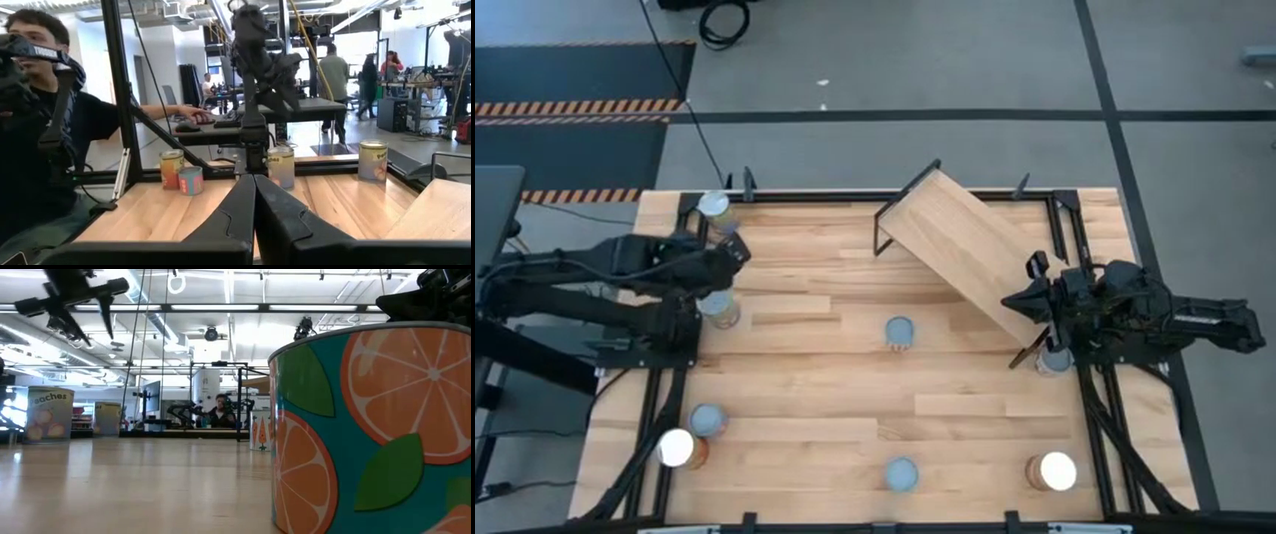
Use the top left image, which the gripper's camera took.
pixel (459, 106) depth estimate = 3.966 m
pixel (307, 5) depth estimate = 5.259 m
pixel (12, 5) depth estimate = 3.922 m
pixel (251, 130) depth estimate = 0.744 m
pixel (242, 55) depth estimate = 0.582 m
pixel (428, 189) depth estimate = 0.301 m
